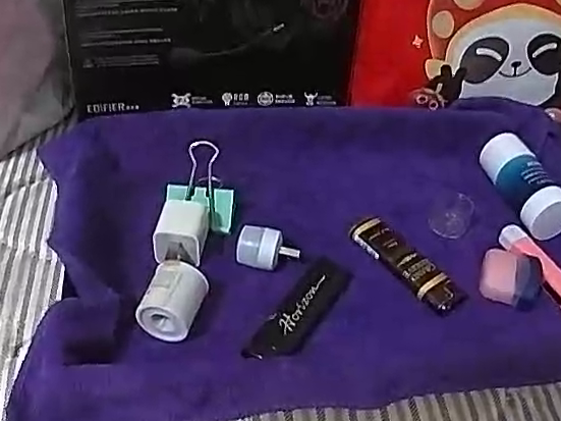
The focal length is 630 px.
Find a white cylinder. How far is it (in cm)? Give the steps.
Pixel: (173, 300)
Edges: (154, 337), (191, 264)
Size in pixels = sqrt((191 - 154)^2 + (337 - 264)^2) = 82 px
Physical size: about 4.2 cm
Distance = focal length * physical size / size in pixels = 630 * 4.2 / 82 = 32.3 cm
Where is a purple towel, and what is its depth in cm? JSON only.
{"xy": [303, 171], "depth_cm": 41.9}
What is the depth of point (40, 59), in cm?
40.4
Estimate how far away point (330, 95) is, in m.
0.46
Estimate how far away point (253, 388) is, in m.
0.28
